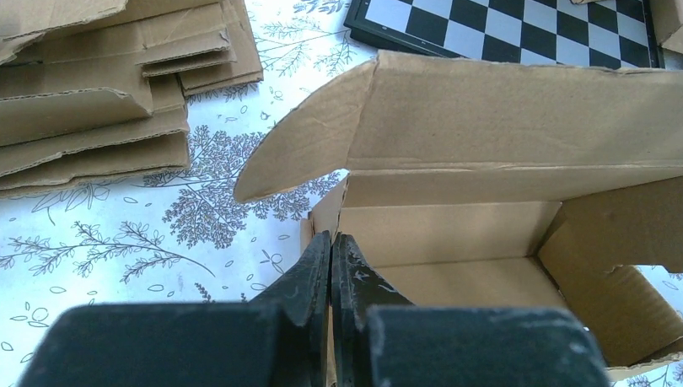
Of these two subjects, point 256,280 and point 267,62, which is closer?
point 256,280

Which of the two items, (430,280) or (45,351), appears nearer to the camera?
(45,351)

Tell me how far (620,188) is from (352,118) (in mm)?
180

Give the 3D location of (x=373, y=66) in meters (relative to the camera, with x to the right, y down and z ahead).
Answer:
(0.007, -0.029, 0.084)

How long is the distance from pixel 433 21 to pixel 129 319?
1.131 feet

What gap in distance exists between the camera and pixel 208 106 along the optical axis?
0.27m

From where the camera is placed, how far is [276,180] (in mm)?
107

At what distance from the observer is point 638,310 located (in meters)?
0.20

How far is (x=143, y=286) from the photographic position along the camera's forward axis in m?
0.21

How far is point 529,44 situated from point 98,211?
1.230ft

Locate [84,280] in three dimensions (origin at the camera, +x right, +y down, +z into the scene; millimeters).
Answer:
(-148, 50, 207)

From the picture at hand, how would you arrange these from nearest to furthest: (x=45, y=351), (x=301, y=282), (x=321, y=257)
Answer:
(x=45, y=351) → (x=301, y=282) → (x=321, y=257)

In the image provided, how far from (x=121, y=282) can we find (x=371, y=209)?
0.500 feet

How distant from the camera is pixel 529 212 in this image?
232 millimetres

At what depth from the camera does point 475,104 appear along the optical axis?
10.2 cm

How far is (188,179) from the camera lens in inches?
9.53

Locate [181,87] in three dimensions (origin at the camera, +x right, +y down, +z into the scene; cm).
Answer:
(-11.0, -7.3, 24.8)

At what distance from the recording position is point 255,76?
0.836 ft

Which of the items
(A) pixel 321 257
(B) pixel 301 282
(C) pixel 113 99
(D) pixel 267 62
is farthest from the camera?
(D) pixel 267 62

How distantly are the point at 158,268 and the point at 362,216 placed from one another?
0.13 metres

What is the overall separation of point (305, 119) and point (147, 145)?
0.515ft

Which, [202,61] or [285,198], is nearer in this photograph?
[202,61]

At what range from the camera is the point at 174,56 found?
207mm
